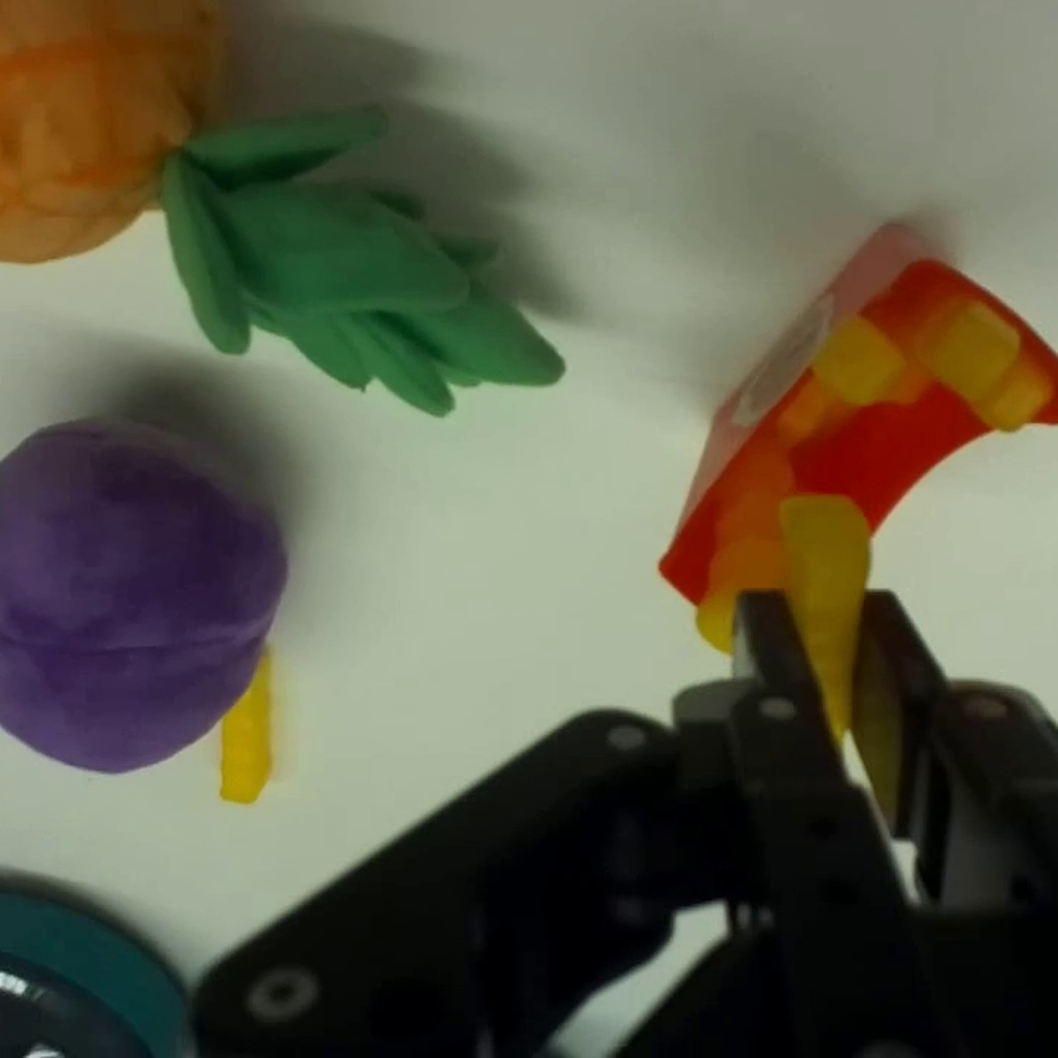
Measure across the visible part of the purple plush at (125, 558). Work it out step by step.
Real size: about 8.0 cm
Opposite edges: (108, 773), (137, 426)
Size in the image = sqrt((137 - 108)^2 + (773 - 426)^2) = 348 px
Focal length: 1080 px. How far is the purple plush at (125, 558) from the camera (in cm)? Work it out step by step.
Depth = focal length * real size / size in the image = 1080 * 8.0 / 348 = 24.8 cm
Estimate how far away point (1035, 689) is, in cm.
27.9
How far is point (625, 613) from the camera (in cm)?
28.0
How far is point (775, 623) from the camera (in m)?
0.15
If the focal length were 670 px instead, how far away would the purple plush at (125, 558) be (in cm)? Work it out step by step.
Depth = focal length * real size / size in the image = 670 * 8.0 / 348 = 15.4 cm
